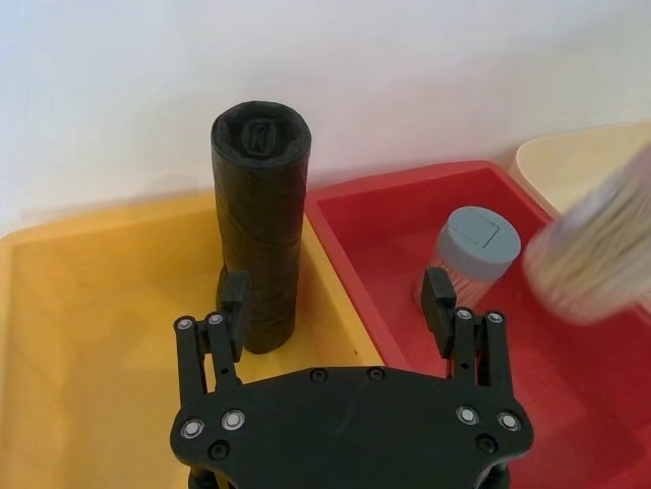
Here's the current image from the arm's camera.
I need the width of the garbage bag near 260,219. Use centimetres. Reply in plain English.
In reality, the garbage bag near 260,219 is 4.1 centimetres wide.
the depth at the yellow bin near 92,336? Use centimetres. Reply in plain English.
The yellow bin near 92,336 has a depth from the camera of 26.4 centimetres.
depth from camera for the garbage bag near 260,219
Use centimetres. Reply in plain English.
The garbage bag near 260,219 is at a depth of 18.2 centimetres.
